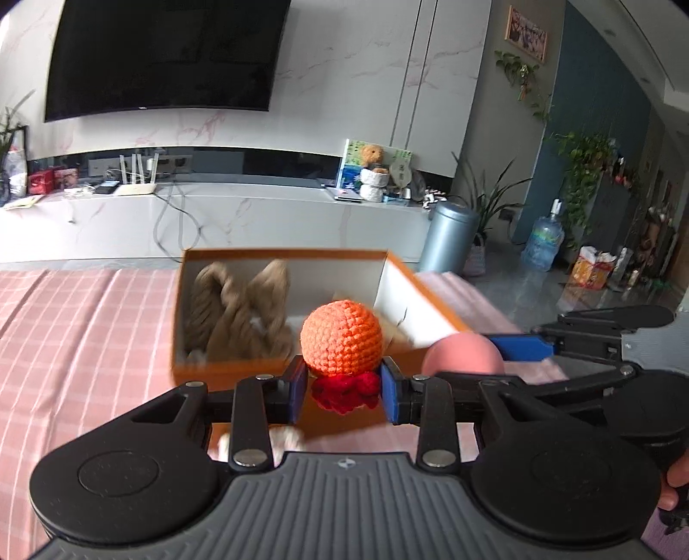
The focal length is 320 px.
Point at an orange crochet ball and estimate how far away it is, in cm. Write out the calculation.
Position in the image: (340, 335)
Endpoints: (300, 340), (382, 335)
Size in the image = √((382 − 300)² + (340 − 335)²) = 82 px
Actual size ≈ 3.6 cm
Distance = focal length × actual size ÷ size in the image = 320 × 3.6 ÷ 82 = 14.0 cm
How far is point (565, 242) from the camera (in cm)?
230.3
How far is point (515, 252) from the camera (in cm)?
237.0
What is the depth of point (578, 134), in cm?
187.0
